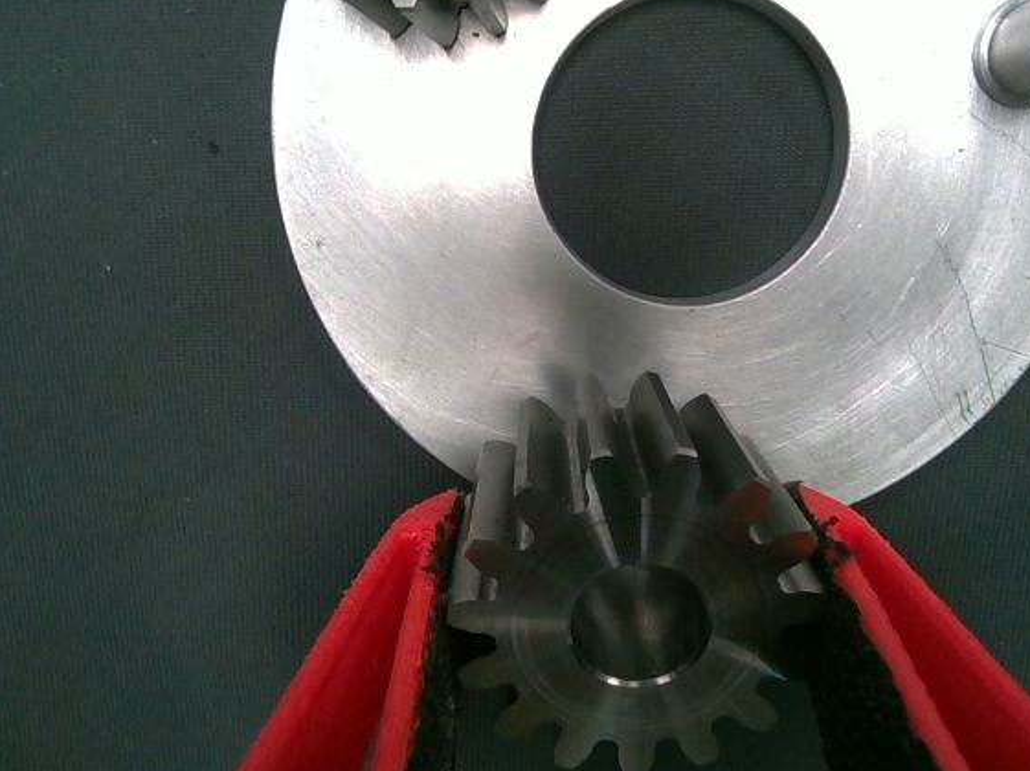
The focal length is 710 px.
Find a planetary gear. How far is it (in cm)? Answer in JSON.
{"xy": [638, 621], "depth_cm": 7.9}
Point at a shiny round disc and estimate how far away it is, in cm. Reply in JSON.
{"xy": [428, 281], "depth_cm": 12.2}
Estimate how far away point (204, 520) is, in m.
0.14
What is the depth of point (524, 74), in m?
0.11
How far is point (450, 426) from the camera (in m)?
0.13
